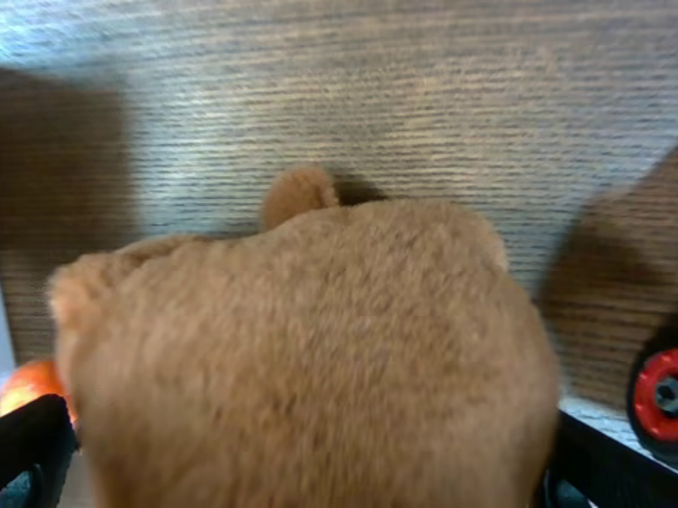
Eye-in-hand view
> Point 205,35 vs point 356,256: is the first one nearer the camera?
no
> camera to point 431,171 distance pls
Roughly is fine. Tell me briefly.
The range from the camera to point 431,171 is 13 cm.
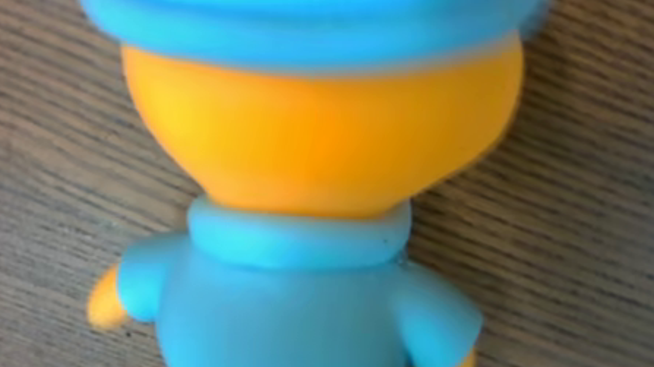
> camera to point 403,117 distance pls
Roughly is fine. Tell me briefly.
The range from the camera to point 403,117 is 7 cm.
